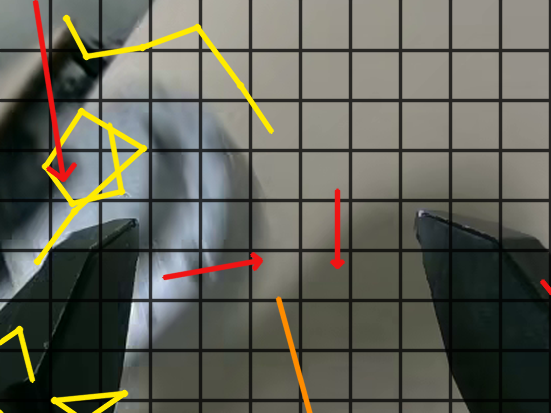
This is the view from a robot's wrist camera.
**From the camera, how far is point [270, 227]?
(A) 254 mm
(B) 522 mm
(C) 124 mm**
A

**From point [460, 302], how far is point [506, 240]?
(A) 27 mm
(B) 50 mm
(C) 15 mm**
C

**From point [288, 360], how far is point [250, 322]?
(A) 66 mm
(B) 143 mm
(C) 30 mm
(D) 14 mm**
C

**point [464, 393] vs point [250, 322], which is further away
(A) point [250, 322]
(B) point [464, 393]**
A

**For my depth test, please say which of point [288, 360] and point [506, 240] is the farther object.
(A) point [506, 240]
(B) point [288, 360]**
B

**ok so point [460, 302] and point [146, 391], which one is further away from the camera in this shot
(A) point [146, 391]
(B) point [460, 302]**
A

